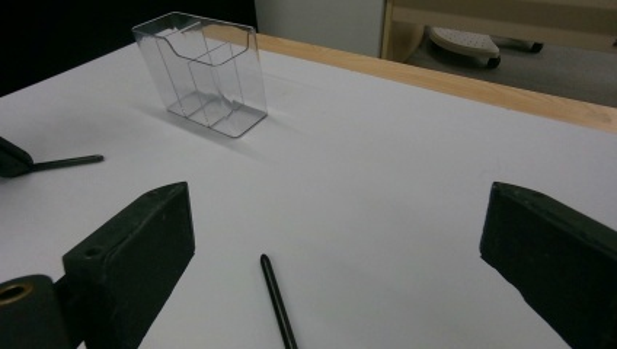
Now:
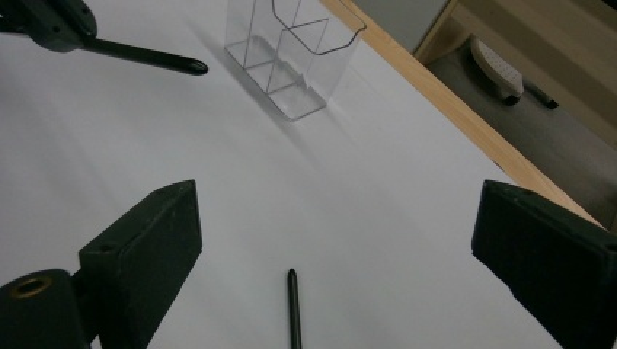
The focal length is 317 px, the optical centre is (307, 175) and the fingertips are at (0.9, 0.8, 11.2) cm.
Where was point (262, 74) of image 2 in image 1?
[199, 113]
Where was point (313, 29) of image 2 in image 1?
[219, 52]
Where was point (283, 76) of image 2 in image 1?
[222, 109]
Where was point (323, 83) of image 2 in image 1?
[255, 97]
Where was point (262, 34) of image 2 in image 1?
[192, 86]
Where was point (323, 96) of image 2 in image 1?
[261, 108]
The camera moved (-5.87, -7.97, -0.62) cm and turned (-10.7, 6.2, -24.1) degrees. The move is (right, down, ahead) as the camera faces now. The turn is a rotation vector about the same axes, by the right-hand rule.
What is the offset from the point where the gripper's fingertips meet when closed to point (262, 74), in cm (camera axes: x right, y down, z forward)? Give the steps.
Same point in image 1: (199, 113)
Lens distortion: small
Corrected for the turn = (199, 113) rotated by (10.7, -6.2, 24.1) degrees = (203, -6)
Shift in y = -6 − 74 = -80 px
Pixels from centre = -6 − 175 = -181 px
Depth = (focal length × move down − pixels from centre × move ahead) ÷ shift = (317 × (-7.97) − (-181) × (-0.62)) ÷ (-80) = (-2526.49 − 112.22) ÷ (-80) = -2638.71 ÷ (-80) = 33.0 cm
Right of the camera = (x − centre x) × depth ÷ focal length = (262 − 307) × 33.0 ÷ 317 = -4.7 cm
Down from the camera = (y − centre y) × depth ÷ focal length = (74 − 175) × 33.0 ÷ 317 = -10.5 cm
Offset = (right, down, depth) − fingertips = (-4.7, -10.5, 33.0) − (0.9, 0.8, 11.2) = (-5.6, -11.3, 21.8) cm
Would the fingertips close on that exact spot? no
